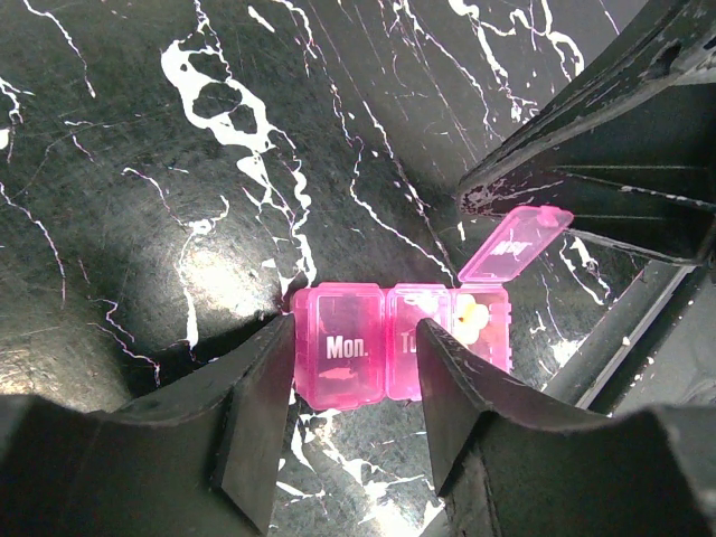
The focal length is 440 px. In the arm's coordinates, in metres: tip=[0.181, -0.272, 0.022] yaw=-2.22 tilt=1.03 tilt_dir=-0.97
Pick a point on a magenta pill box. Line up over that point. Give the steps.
Magenta pill box: pixel (356, 358)
Where the gripper would land: (353, 329)
Error right in the picture ≈ -0.003 m
Error up in the picture ≈ -0.009 m
Picture right, in the arm's axes = (cos(yaw), sin(yaw)) = (cos(-2.22), sin(-2.22)) = (-0.605, -0.797)
Picture up, in the arm's axes = (-sin(yaw), cos(yaw)) = (0.797, -0.605)
Move = error right · picture right + error up · picture up = -0.003 · (-0.605, -0.797) + (-0.009) · (0.797, -0.605) = (-0.005, 0.008) m
Goal = tip + move = (0.181, -0.272) + (-0.005, 0.008) = (0.176, -0.264) m
Distance to move = √((-0.005)² + 0.008²) = 0.009 m
Lined up already (within 0.02 m)? 0.009 < 0.02, so yes
